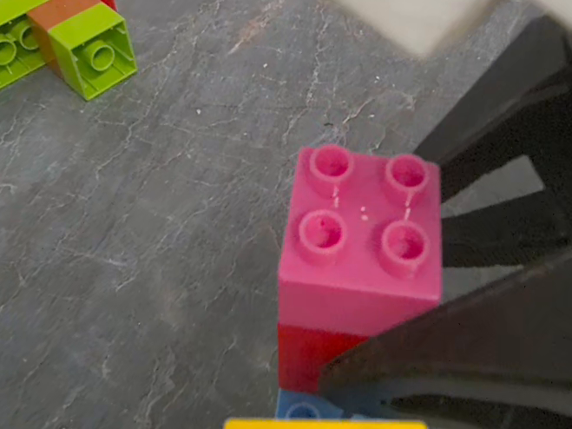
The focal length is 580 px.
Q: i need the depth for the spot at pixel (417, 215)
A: approx. 12.0cm
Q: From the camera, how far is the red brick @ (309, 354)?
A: approx. 13.7cm
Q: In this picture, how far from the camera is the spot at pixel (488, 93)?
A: approx. 12.4cm
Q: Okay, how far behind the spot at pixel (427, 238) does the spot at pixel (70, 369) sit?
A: approx. 11.4cm
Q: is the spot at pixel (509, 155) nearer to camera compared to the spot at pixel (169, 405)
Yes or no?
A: yes
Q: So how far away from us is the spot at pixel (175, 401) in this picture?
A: approx. 22.1cm
